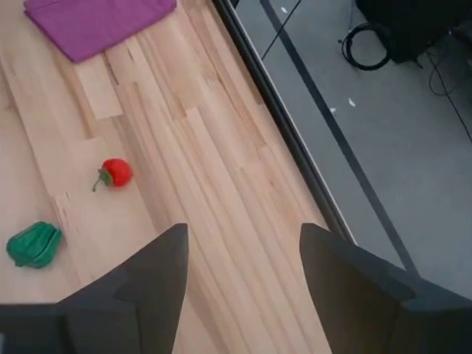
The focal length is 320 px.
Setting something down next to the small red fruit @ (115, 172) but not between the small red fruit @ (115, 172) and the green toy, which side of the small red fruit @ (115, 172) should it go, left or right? right
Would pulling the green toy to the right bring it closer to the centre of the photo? yes
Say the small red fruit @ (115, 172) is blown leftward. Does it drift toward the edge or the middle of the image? the edge
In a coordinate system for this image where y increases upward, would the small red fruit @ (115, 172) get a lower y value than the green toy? no
